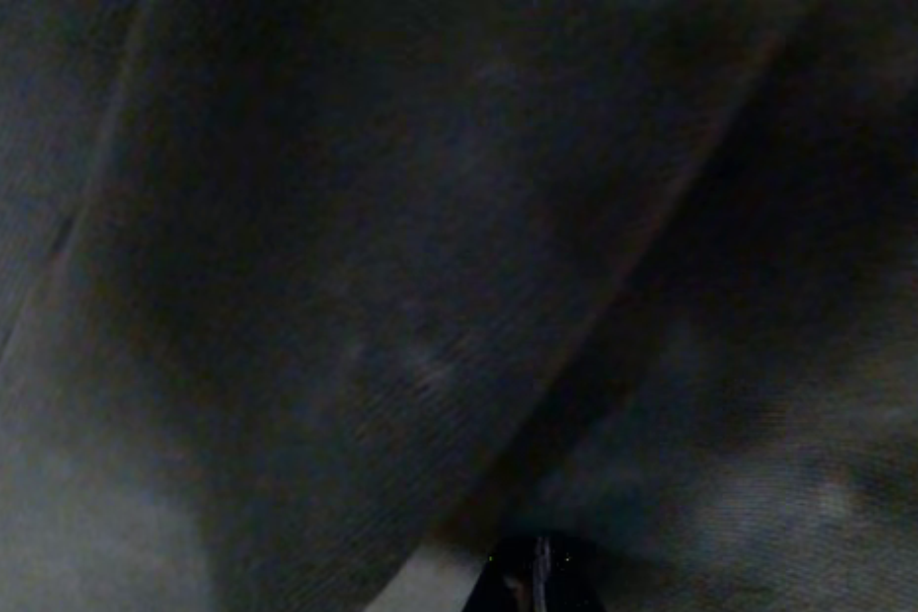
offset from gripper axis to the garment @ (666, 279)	0.017 m right; 0.047 m up
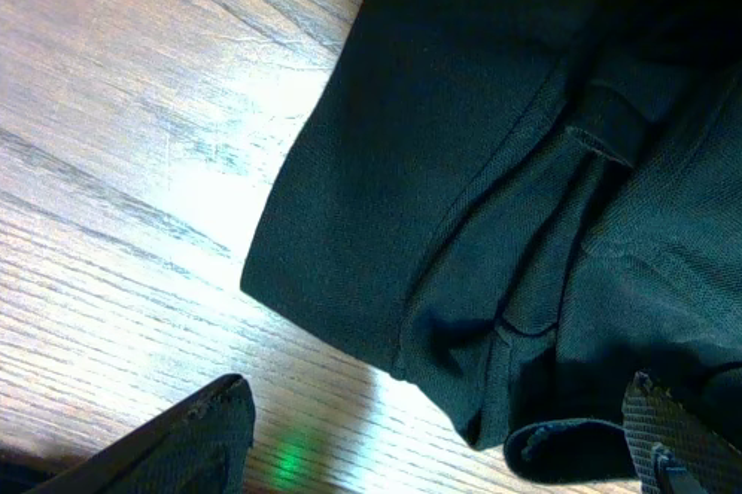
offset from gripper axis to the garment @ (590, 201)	0.047 m right; 0.014 m up
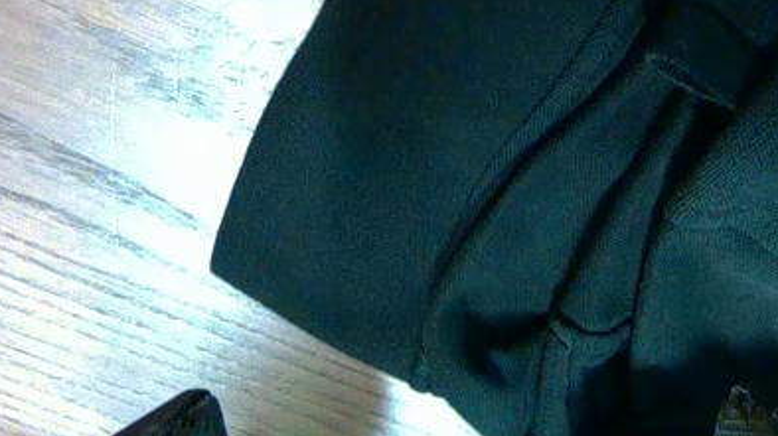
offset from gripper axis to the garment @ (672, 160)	0.047 m right; 0.014 m up
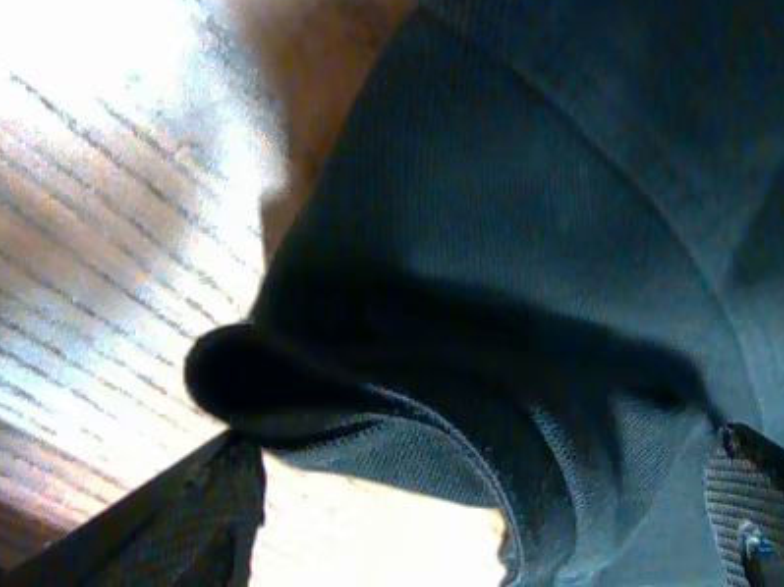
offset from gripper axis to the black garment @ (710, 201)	0.038 m right; 0.030 m up
